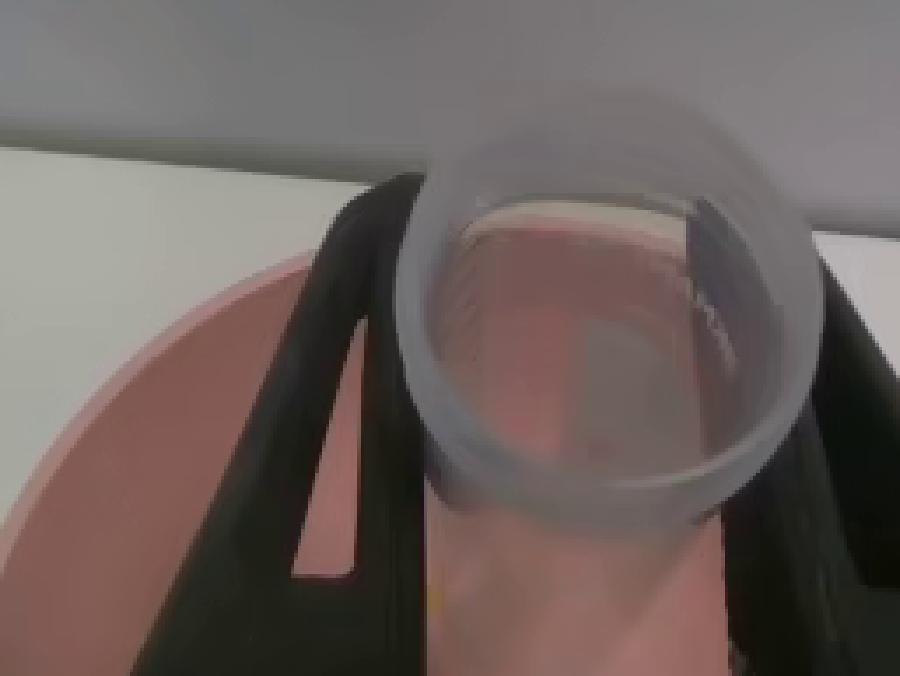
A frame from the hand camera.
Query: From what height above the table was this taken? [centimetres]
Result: 22.8 centimeters
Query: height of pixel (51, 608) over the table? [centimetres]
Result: 6.3 centimeters
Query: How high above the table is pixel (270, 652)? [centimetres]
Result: 15.6 centimeters
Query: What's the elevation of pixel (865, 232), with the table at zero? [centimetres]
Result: 0.0 centimeters
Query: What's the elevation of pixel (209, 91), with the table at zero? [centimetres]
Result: 2.6 centimeters
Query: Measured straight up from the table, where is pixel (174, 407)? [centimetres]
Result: 6.5 centimeters
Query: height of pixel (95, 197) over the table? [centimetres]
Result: 0.0 centimeters
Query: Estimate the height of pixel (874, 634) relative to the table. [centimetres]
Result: 15.6 centimeters
